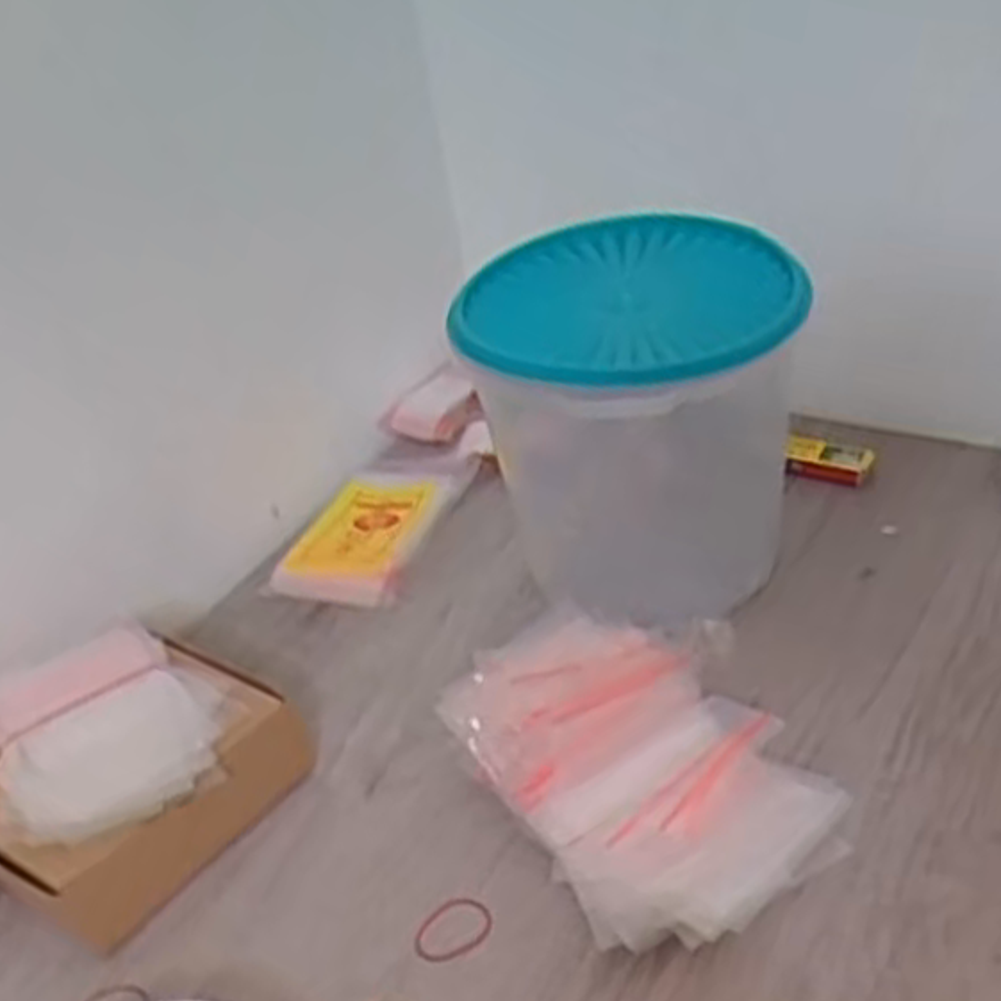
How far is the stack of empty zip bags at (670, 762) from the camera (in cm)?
65.1
